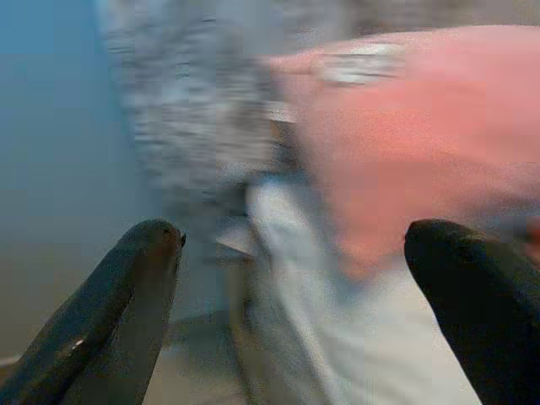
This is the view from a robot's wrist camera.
### Let me check the distance from the spot at pixel (x=492, y=143) to the spot at pixel (x=192, y=71). In centimetres, please. Answer in JSON.
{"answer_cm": 32.2}

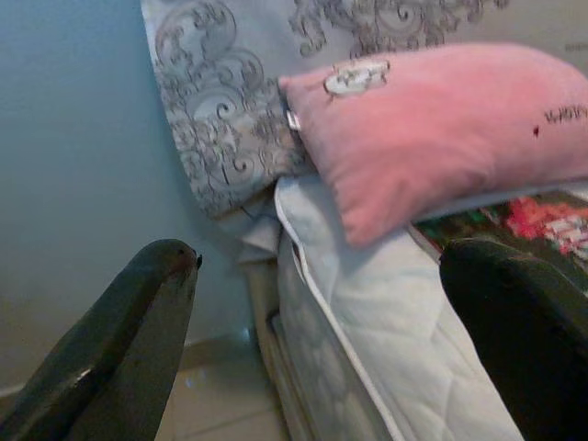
### Let me check the distance from the spot at pixel (x=382, y=238) to the spot at pixel (x=463, y=125). In centimetres, please. Answer in JSON.
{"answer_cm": 14.9}

